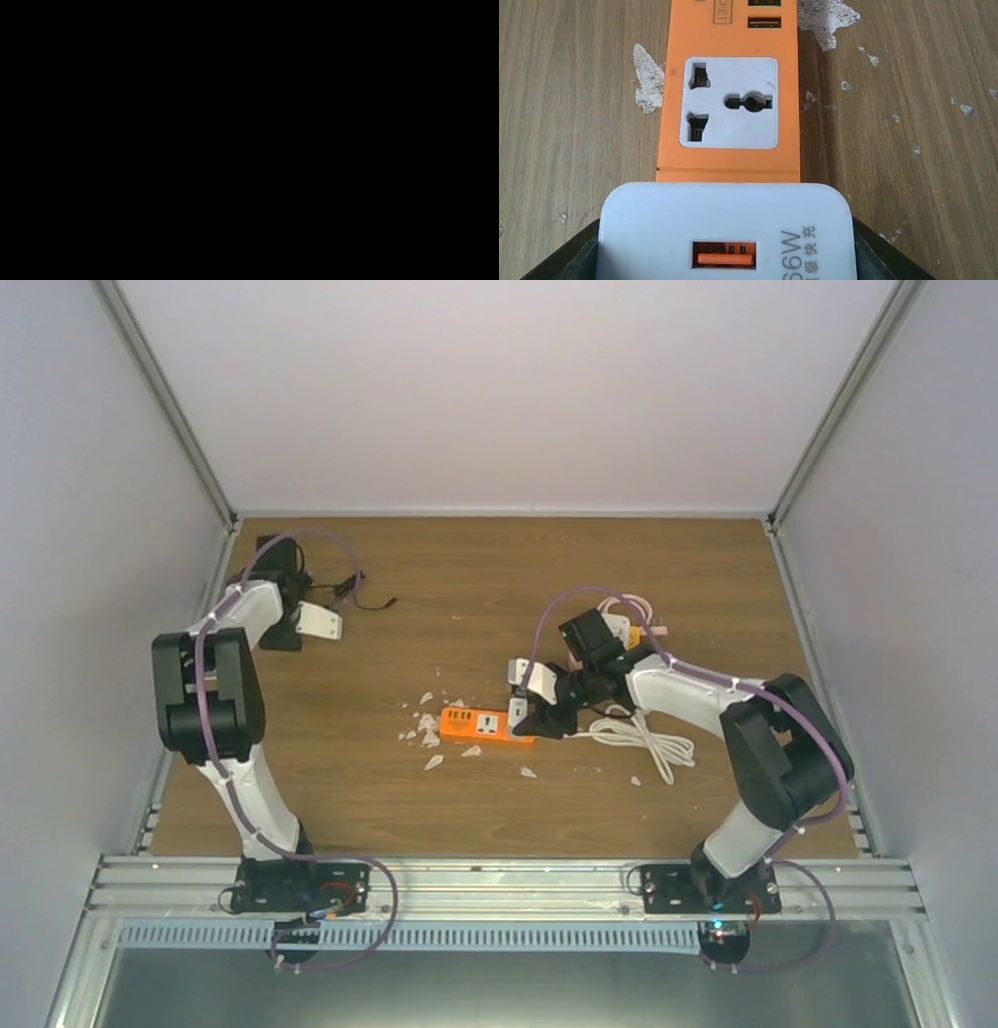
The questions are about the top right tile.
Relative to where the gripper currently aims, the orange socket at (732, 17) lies 0.1 inches to the right and 1.5 inches up.
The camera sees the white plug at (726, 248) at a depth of 3.0 inches.
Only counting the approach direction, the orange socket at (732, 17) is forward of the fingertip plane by 3.0 inches.
